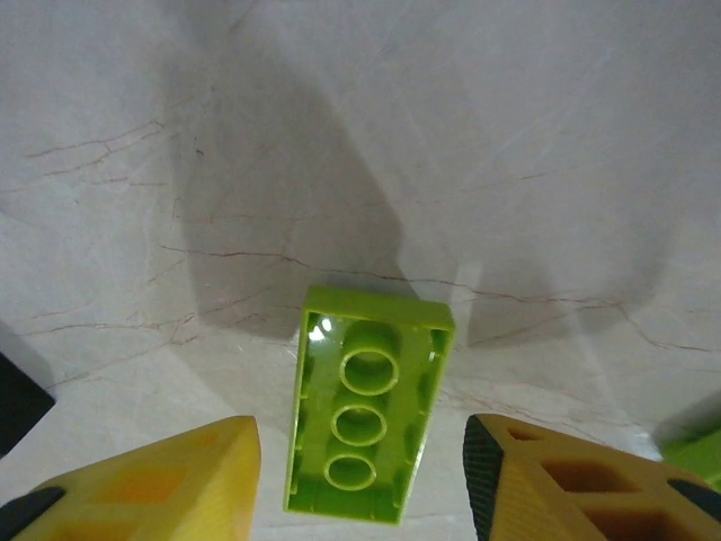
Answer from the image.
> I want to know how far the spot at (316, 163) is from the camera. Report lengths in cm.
9.1 centimeters
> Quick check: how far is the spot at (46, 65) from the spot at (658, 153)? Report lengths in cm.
12.1 centimeters
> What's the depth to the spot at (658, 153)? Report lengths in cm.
8.7 centimeters
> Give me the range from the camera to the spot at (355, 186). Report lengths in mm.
92 millimeters
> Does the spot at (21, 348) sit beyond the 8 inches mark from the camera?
no
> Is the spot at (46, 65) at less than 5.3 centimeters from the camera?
no
